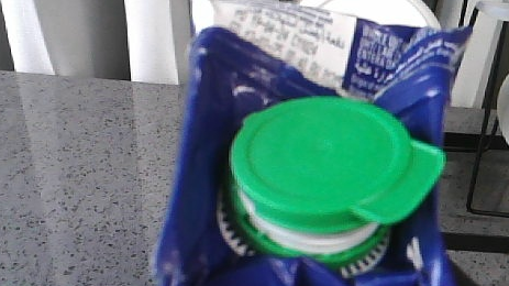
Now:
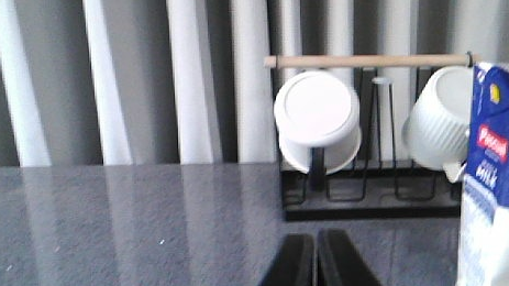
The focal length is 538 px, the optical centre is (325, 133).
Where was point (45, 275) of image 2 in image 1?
out of view
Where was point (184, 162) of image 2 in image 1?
[135, 79]
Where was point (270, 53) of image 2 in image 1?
out of view
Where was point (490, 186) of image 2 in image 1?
out of view
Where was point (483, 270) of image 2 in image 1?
out of view
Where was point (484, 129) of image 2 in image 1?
out of view
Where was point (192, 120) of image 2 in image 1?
[147, 18]
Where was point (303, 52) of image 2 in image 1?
out of view
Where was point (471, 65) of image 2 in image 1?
out of view
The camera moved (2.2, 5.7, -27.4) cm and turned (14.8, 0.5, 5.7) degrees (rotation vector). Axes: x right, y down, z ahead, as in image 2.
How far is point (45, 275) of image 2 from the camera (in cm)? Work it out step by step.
Same point in image 1: out of view, so can't triangulate
Depth ≈ 48.5 cm
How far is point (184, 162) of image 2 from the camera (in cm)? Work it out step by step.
Same point in image 1: (135, 79)
Lens distortion: small
With the camera's turn undone = (135, 79) rotated by (-14.8, -0.5, -5.7) degrees = (130, 239)
Parallax in y = 239 - 162 = 77 px
Pixels from centre = 239 - 133 = 106 px
Depth = (focal length × move down - pixels from centre × move ahead) / parallax = (538 × 5.7 - 106 × (-27.4)) / 77 = (3066.6 - (-2904.4)) / 77 = 5971 / 77 = 77.5 cm
